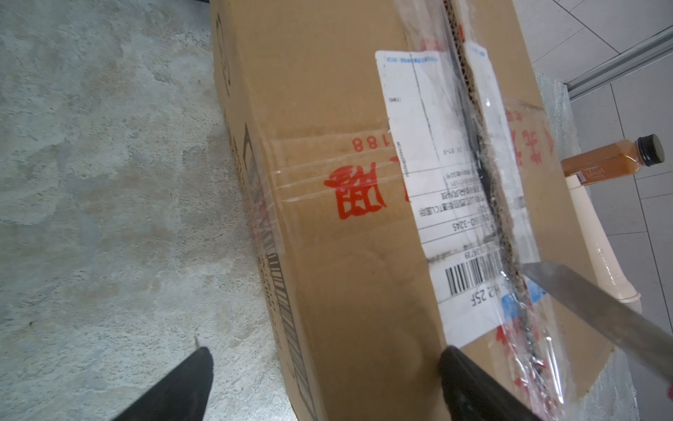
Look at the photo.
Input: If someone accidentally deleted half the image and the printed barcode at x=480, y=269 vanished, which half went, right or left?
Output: Right.
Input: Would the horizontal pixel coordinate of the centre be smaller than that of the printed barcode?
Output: Yes.
